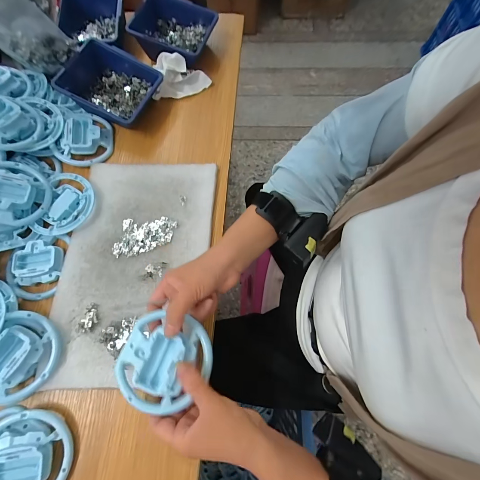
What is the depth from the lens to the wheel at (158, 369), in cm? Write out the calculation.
Opposite edges: (162, 309), (162, 416)
Physical size across the line of sight ≈ 11.7 cm
Apparent size = 416 − 309 = 107 px
Focal length ≈ 260 px
Distance = focal length × physical size / apparent size = 260 × 11.7 / 107 = 28.4 cm
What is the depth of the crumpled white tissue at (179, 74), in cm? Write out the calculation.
Opposite edges: (160, 84), (211, 84)
Physical size across the line of sight ≈ 9.5 cm
Apparent size = 211 − 160 = 51 px
Distance = focal length × physical size / apparent size = 260 × 9.5 / 51 = 48.4 cm
